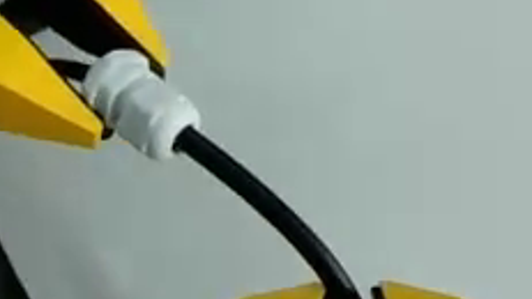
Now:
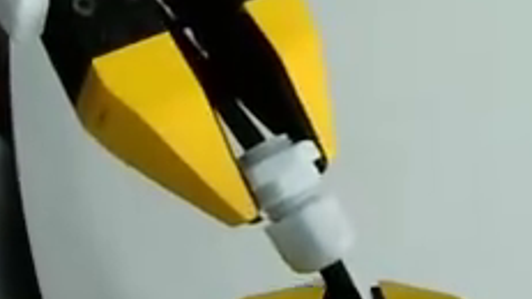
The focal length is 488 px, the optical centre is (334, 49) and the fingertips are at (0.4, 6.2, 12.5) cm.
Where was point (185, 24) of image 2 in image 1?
[13, 1]
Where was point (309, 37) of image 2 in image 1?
out of view
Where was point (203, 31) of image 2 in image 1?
[29, 1]
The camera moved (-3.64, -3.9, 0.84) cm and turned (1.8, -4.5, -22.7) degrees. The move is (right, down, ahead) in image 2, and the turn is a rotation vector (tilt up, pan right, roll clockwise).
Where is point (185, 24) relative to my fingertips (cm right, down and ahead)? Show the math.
Same point in image 1: (13, 1)
Lens distortion: too large to triangulate
Depth by eye ≈ 13.3 cm
Right of the camera = (x - centre x) × depth / focal length = (185 - 334) × 13.3 / 488 = -4.1 cm
Down from the camera = (y - centre y) × depth / focal length = (24 - 49) × 13.3 / 488 = -0.7 cm
Offset = (right, down, depth) - fingertips = (-4.1, -0.7, 13.3) - (0.4, 6.2, 12.5) = (-4.5, -6.9, 0.8) cm
Would the fingertips close on that exact spot? no
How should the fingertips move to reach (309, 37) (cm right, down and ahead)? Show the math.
Same point in image 1: out of view, so can't triangulate
Depth by eye ≈ 13.1 cm
Right of the camera = (x - centre x) × depth / focal length = (309 - 334) × 13.1 / 488 = -0.7 cm
Down from the camera = (y - centre y) × depth / focal length = (37 - 49) × 13.1 / 488 = -0.3 cm
Offset = (right, down, depth) - fingertips = (-0.7, -0.3, 13.1) - (0.4, 6.2, 12.5) = (-1.1, -6.5, 0.6) cm
Would the fingertips close on that exact spot? no
